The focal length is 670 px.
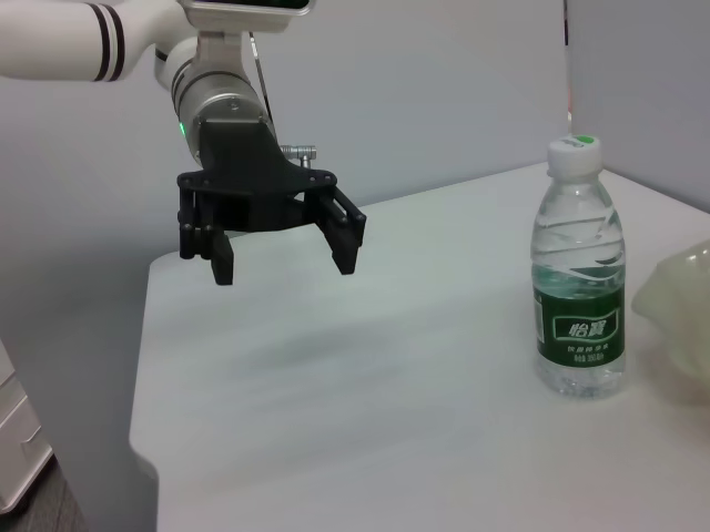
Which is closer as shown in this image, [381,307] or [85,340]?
[381,307]

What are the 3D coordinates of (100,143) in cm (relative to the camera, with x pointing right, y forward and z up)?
(-31.2, 80.6, 14.8)

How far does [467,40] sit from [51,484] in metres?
1.267

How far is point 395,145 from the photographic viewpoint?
89.9 centimetres

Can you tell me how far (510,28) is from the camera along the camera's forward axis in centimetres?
87.7

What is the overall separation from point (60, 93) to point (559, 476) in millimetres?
675

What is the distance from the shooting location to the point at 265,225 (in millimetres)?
401

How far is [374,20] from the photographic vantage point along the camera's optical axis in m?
0.834

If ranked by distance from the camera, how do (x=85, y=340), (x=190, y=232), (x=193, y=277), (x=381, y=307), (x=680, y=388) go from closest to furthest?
(x=190, y=232), (x=680, y=388), (x=381, y=307), (x=193, y=277), (x=85, y=340)

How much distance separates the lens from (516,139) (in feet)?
3.070

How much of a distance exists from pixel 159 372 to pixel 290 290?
164mm

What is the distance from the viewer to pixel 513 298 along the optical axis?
614 millimetres

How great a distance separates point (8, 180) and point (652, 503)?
0.749 m

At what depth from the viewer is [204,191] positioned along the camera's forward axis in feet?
1.255

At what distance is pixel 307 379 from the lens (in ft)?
1.795

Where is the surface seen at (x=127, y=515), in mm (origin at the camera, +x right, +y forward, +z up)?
(-351, 1010, -370)

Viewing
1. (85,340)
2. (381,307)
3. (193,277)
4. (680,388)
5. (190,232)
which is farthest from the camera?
(85,340)

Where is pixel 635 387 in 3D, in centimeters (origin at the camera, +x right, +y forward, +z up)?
(19.1, 47.4, -8.4)

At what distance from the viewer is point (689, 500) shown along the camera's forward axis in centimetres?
37.7

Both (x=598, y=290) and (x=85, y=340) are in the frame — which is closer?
(x=598, y=290)

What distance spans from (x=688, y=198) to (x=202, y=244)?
578 mm

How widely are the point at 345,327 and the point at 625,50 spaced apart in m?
0.478

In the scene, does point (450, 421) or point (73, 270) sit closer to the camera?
point (450, 421)
